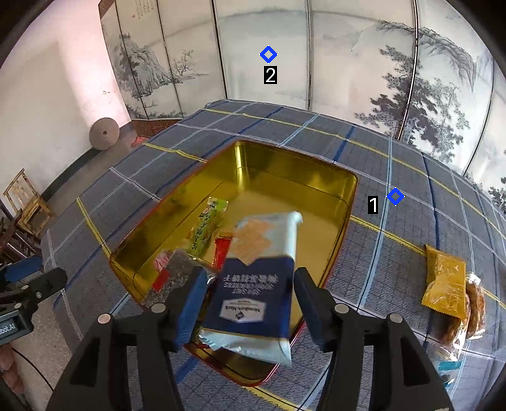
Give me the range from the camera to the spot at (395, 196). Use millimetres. 240
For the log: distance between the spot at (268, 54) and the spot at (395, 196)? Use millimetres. 931
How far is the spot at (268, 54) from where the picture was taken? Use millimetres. 714
